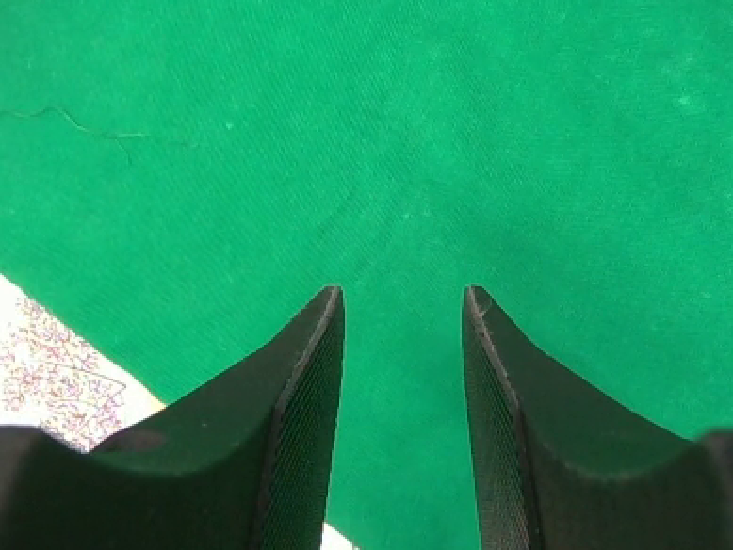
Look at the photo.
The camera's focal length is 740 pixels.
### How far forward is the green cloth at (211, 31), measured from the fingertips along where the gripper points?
About 13.6 cm.

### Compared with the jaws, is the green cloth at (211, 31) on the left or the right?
Left.

